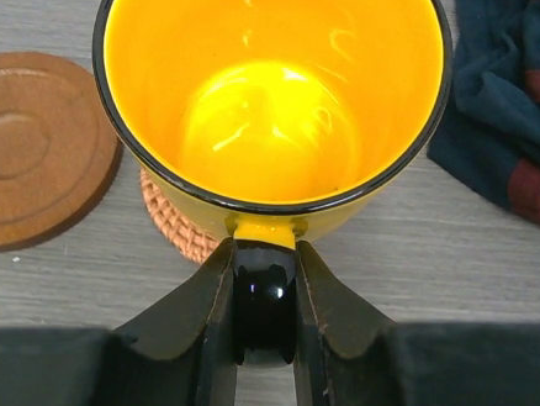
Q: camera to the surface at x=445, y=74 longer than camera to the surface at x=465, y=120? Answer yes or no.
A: No.
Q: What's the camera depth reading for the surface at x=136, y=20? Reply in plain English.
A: Approximately 125 millimetres.
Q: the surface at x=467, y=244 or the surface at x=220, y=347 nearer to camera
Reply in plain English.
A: The surface at x=220, y=347 sits closer.
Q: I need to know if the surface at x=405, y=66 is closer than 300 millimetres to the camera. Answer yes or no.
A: Yes.
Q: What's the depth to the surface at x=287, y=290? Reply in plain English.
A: Close to 112 millimetres.
